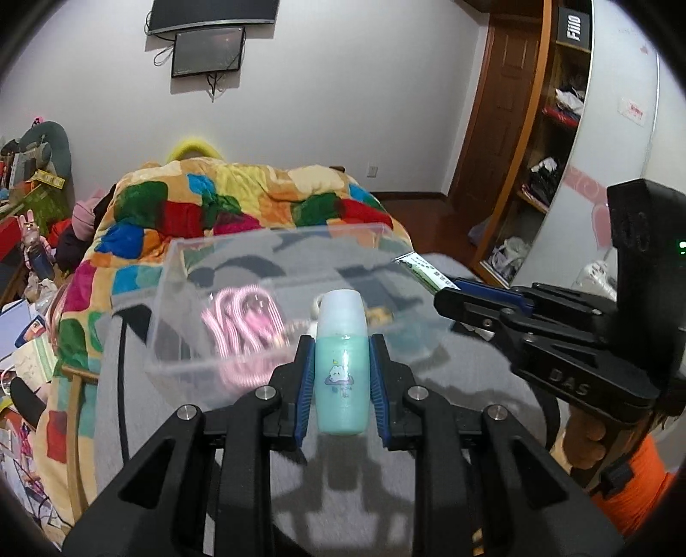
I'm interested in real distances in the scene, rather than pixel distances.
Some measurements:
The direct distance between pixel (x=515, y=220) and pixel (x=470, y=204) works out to 82.2 cm.
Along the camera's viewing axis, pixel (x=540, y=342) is 8.9 cm out.
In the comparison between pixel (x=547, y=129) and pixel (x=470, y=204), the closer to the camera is pixel (x=547, y=129).
